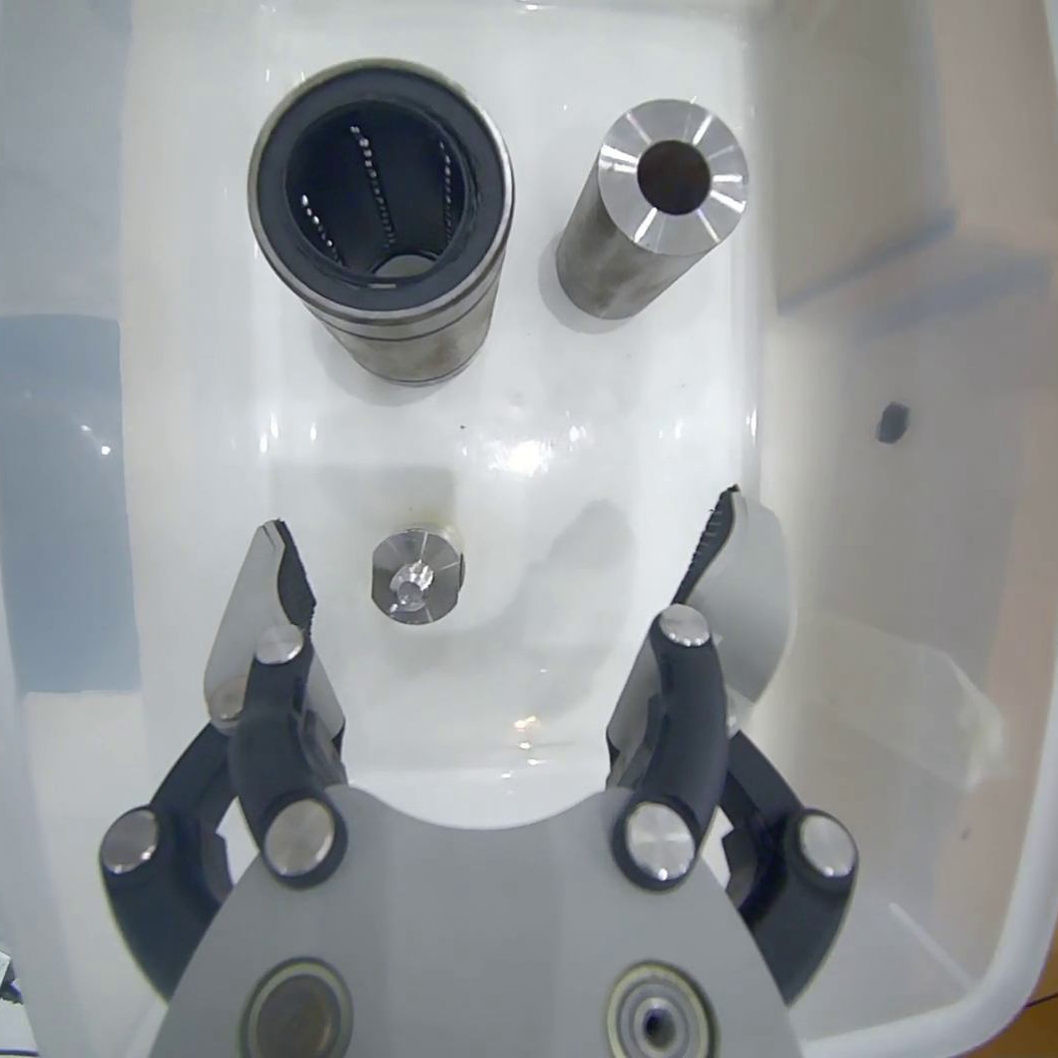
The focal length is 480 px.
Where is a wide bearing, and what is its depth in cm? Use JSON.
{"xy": [383, 219], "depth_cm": 13.1}
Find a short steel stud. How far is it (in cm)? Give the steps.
Position in the image: (414, 589)
Edge pixels: (416, 625), (420, 528)
Span in pixels = √((420 − 416)² + (625 − 528)²) = 97 px
Physical span ≈ 2.5 cm
Depth = focal length × physical span ÷ span in pixels = 480 × 2.5 ÷ 97 = 12.4 cm
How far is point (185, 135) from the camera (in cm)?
14.8
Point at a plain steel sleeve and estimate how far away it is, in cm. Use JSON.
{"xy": [647, 213], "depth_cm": 11.2}
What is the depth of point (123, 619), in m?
0.160
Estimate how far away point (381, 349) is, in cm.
11.1
